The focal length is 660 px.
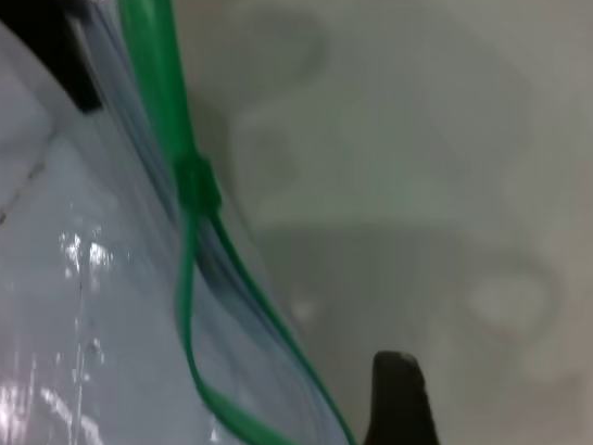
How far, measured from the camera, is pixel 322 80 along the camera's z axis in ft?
0.930

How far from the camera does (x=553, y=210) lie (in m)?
0.287

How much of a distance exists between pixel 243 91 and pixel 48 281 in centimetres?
11.1

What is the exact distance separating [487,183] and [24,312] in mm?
197

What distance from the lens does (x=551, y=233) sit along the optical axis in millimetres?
286

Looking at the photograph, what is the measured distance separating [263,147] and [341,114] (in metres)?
0.037

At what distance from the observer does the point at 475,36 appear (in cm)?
29.3

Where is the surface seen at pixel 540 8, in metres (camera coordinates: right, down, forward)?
(0.108, -0.095, 0.297)

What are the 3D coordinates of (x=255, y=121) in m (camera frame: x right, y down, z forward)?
(-0.017, -0.043, 0.279)

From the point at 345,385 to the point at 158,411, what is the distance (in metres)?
0.075

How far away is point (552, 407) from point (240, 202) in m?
0.154

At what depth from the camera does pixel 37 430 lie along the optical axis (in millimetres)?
255

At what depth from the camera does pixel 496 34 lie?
294 mm

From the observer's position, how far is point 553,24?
0.297 m

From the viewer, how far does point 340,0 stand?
28.8 centimetres

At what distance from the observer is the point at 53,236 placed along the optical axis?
266mm

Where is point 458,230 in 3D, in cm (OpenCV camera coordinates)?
(6.9, 0.3, 28.2)
